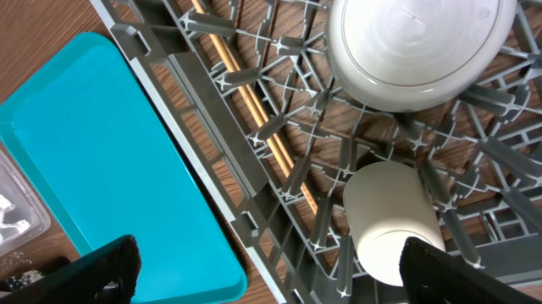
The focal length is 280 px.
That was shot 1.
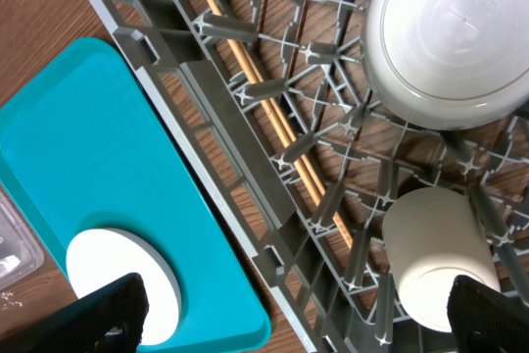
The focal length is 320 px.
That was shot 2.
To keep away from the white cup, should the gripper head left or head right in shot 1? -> Left.
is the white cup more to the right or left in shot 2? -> Right.
